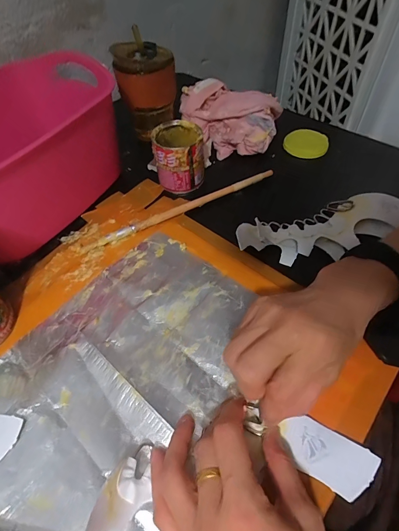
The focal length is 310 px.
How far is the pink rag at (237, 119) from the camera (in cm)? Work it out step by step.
Opposite edges: (179, 111), (282, 111)
Actual size parallel to the image plane ≈ 15.7 cm
Size in pixels = 282 - 179 = 103 px
Distance = focal length * actual size / size in pixels = 310 * 15.7 / 103 = 47.3 cm
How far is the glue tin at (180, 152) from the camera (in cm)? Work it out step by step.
Opposite edges: (177, 119), (177, 195)
Actual size parallel to the image plane ≈ 10.1 cm
Size in pixels = 195 - 119 = 76 px
Distance = focal length * actual size / size in pixels = 310 * 10.1 / 76 = 41.2 cm
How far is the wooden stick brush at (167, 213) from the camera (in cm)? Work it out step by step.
Opposite edges: (81, 250), (273, 171)
Actual size parallel to the image plane ≈ 26.0 cm
Size in pixels = sqrt((273 - 81)^2 + (250 - 171)^2) = 208 px
Distance = focal length * actual size / size in pixels = 310 * 26.0 / 208 = 38.8 cm
